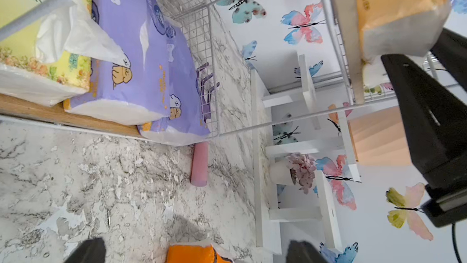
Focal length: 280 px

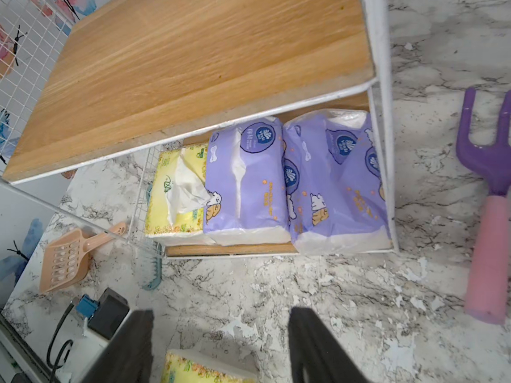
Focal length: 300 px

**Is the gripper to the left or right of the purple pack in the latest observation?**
Left

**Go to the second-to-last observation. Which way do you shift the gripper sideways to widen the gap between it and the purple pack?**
Right

